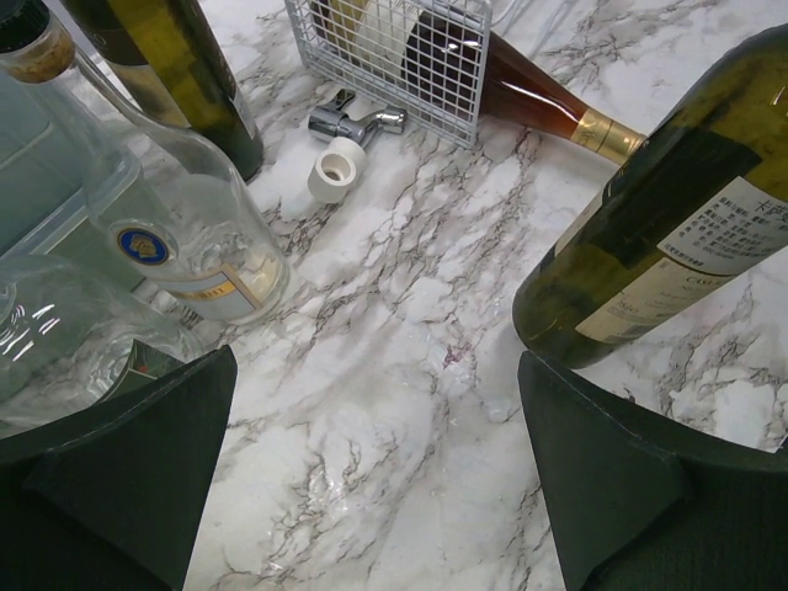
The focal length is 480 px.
Work out how far the white cap is from the camera's viewpoint. A rough figure will do.
Roughly 40 cm.
What lateral offset do the fingertips have to make up to be aligned with the olive-green wine bottle located at (x=156, y=43)? A rough figure will do.
It comes to 15 cm to the left.
In the direction the fingers point, how far is the olive-green wine bottle located at (x=156, y=43) ahead of the jaws? A rough figure will do.
Roughly 24 cm.
How far do I shift left or right to line up with the white cap? A rough figure will do.
I'd say 4 cm to the left.
